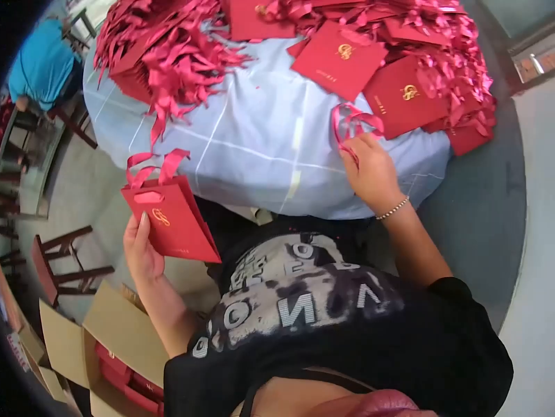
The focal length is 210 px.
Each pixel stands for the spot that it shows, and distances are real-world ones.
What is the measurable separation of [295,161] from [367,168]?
0.379 ft

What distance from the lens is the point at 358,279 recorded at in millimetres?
181

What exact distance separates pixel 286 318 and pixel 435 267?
24.3cm

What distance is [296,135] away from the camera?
340 millimetres

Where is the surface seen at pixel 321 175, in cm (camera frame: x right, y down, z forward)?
(7.3, -5.5, 34.8)

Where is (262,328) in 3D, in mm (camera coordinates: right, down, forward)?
(-15, 99, 159)

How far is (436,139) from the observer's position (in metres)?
0.372

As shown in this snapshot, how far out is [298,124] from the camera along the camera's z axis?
1.120 ft

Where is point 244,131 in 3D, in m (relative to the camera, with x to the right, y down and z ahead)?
(-0.055, -0.123, 0.326)

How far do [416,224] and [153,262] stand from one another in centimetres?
42.3

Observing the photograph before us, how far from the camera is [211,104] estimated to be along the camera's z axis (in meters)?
0.332

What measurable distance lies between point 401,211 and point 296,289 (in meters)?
0.197

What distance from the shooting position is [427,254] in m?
0.257

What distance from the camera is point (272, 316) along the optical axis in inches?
6.52

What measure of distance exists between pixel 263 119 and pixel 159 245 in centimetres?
27.0

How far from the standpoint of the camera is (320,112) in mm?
344

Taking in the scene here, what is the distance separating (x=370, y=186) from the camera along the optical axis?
28.7 centimetres
